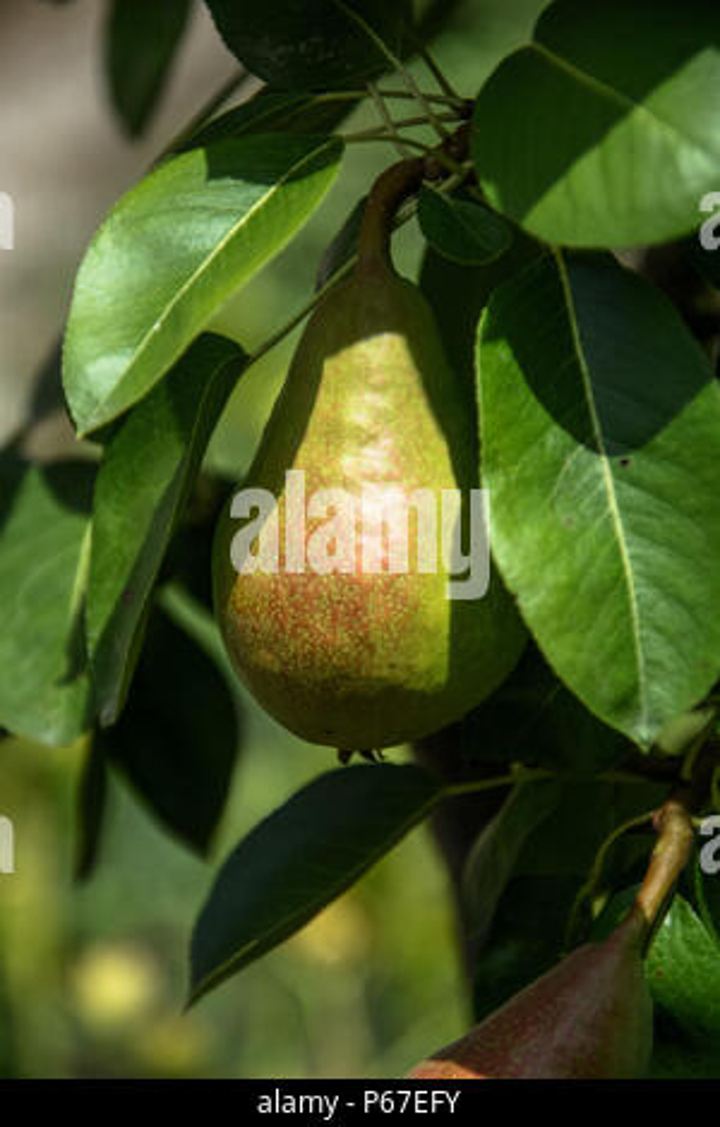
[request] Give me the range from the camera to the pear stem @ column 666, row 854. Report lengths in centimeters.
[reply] 52.2 centimetres
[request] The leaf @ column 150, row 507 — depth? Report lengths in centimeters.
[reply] 55.8 centimetres
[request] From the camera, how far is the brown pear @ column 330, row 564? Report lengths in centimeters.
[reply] 51.6 centimetres
